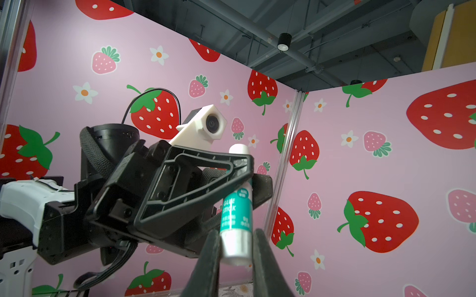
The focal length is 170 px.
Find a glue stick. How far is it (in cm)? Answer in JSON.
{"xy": [237, 212], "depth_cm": 9.4}
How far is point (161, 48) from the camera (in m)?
0.586
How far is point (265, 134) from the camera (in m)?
0.800
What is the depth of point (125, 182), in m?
0.121
